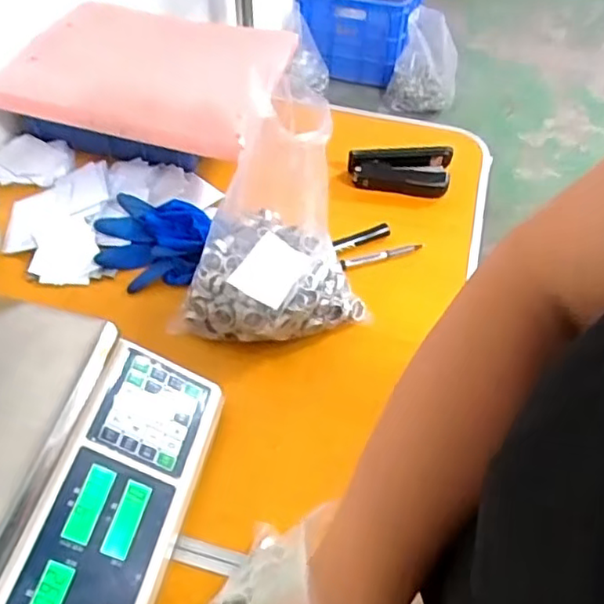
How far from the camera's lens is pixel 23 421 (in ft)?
1.520

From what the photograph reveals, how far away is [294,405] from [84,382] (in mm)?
209

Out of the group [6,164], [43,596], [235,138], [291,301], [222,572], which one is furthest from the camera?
[6,164]

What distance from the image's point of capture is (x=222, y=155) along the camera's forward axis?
26.36 inches

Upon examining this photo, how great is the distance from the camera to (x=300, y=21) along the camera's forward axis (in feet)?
5.418

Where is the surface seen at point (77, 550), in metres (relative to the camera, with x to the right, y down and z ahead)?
(-0.164, 0.181, 0.455)

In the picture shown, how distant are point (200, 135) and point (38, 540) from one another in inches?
16.47

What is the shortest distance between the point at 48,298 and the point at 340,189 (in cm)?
35.9

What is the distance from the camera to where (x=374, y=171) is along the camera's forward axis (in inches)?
29.18

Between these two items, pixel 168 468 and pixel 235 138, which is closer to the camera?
pixel 168 468

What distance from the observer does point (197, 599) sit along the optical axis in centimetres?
49.3

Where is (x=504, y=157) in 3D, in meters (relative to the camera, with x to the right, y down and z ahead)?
(0.567, -0.405, 1.730)

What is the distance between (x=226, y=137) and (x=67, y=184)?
0.203m

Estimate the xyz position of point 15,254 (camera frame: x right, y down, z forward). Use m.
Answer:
(-0.316, -0.053, 0.677)

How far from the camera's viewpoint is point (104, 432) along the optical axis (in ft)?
1.626

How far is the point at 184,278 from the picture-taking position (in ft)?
2.192

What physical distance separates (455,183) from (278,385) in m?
0.330

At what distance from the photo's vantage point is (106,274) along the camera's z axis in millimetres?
673

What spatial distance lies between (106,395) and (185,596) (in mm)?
171

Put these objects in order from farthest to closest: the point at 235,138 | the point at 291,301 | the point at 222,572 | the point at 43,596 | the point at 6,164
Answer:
the point at 6,164 → the point at 235,138 → the point at 291,301 → the point at 222,572 → the point at 43,596

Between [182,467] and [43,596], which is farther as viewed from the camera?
[182,467]

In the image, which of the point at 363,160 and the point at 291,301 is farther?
the point at 363,160

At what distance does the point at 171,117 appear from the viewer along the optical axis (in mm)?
663
